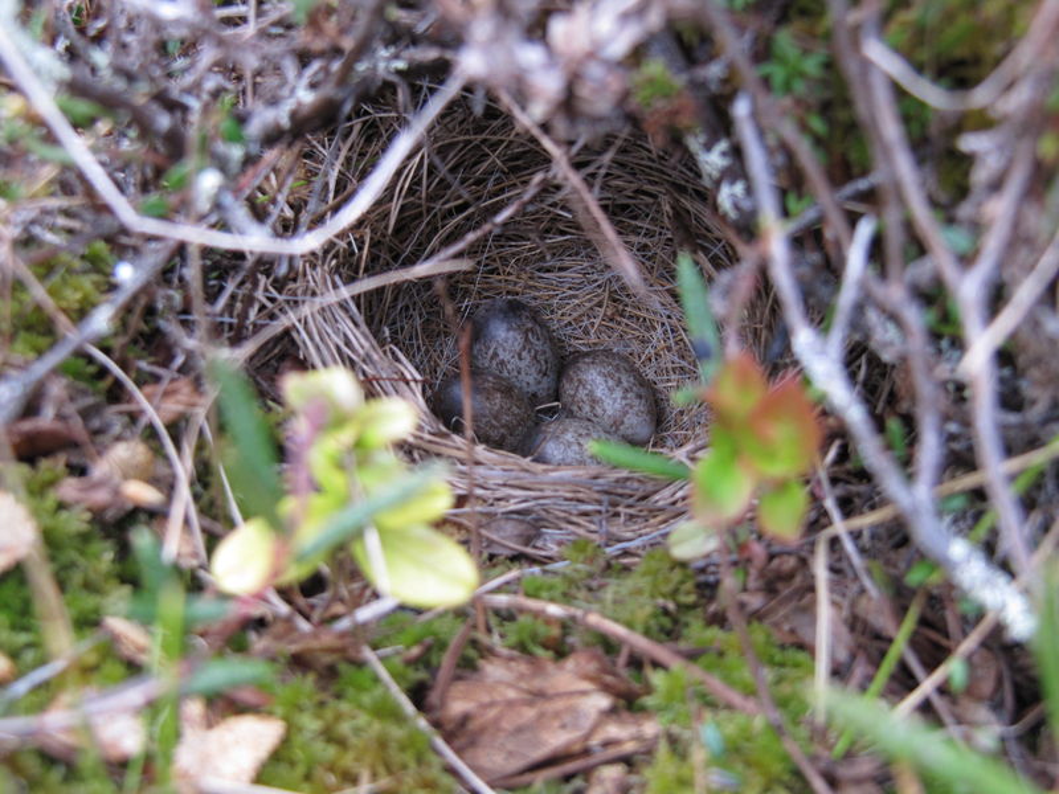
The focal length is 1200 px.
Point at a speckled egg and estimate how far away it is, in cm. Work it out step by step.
Location: (515, 348)
Edge pixels: (482, 305), (553, 400)
Size in the image = √((553 - 482)² + (400 - 305)²) = 119 px
Real size ≈ 2.2 cm
Depth = focal length · real size / size in the image = 1200 · 2.2 / 119 = 22.2 cm
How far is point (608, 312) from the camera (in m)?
0.232
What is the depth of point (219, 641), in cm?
11.8
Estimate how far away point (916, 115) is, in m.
0.113
